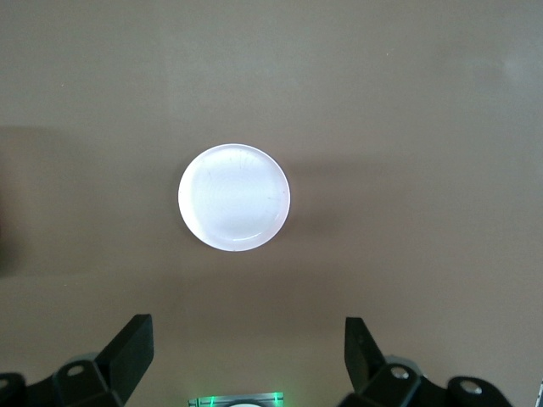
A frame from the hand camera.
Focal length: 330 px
(1) How far do the fingertips need to slide left or right to match up with the pink plate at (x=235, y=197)?
Solution: left 51 millimeters
(2) Tell me how much farther the gripper must advance to line up with the pink plate.
Solution: 407 millimeters
(3) Tell me whether the pink plate is above or below the gripper axis in the wrist view, and how far.
Solution: up 25 millimeters
